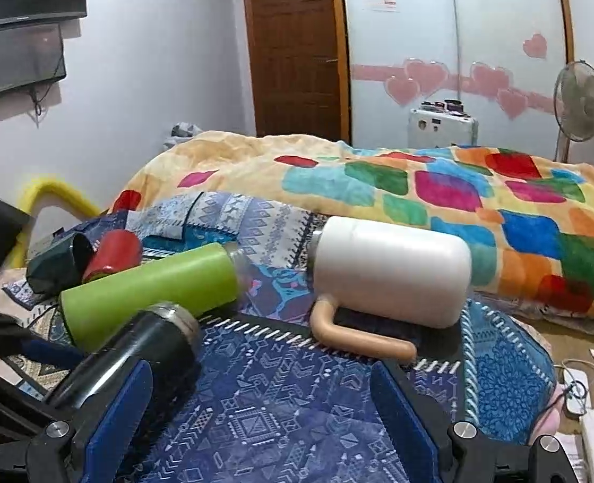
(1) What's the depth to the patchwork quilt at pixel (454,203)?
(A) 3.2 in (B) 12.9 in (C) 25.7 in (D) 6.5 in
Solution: (C)
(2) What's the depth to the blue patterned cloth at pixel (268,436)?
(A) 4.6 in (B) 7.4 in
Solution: (B)
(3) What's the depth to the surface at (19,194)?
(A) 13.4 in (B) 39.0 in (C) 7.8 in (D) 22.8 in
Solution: (B)
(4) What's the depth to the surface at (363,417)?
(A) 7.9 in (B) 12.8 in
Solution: (A)
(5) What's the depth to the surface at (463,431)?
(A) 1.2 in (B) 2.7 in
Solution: (B)
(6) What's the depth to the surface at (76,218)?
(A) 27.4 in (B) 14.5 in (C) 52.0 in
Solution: (C)
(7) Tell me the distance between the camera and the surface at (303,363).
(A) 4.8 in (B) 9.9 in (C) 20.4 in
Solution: (B)
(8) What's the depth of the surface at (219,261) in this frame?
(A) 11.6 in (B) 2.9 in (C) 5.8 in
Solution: (A)
